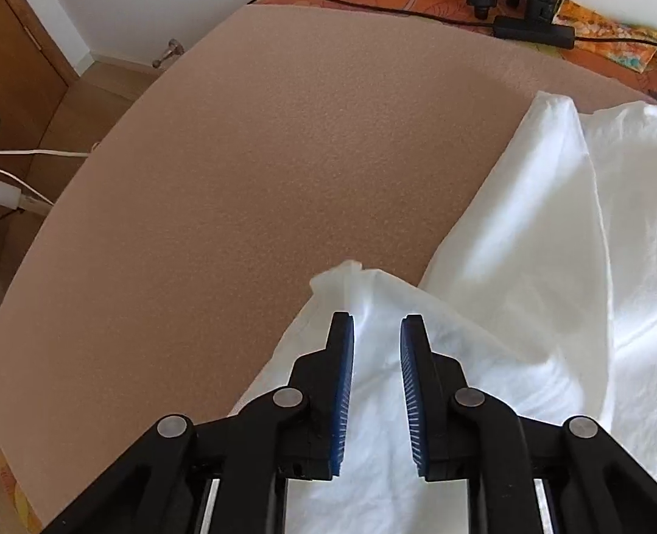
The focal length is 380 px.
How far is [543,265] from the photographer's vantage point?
0.479 feet

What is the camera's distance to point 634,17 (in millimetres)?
191

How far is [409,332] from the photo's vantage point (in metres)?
0.103

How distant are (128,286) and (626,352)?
0.283 meters

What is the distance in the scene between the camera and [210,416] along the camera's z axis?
178 mm

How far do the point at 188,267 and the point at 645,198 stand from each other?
0.256 metres

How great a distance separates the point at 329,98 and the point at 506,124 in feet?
0.400

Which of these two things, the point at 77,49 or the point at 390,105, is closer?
the point at 390,105

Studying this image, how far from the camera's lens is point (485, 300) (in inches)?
5.81

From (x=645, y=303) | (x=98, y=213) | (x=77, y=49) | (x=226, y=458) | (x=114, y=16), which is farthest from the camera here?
(x=77, y=49)

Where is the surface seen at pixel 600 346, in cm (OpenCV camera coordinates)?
(10.6, 3.5, 11.9)

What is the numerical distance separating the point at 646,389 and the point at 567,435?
119 mm

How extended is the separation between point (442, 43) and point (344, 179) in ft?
0.477

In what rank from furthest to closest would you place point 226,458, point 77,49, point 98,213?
point 77,49
point 98,213
point 226,458

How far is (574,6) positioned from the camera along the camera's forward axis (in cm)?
21.9

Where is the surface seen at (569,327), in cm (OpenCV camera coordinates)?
(9.6, 2.7, 12.9)

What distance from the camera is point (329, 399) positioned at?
8.2 cm

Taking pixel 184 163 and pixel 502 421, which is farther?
pixel 184 163

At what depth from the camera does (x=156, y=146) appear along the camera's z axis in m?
0.272

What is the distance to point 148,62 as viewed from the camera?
2.941 ft

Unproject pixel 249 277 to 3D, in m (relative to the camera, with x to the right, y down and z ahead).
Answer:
(-0.043, 0.006, 0.203)

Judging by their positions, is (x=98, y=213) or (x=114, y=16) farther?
(x=114, y=16)

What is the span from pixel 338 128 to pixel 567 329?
0.585 ft
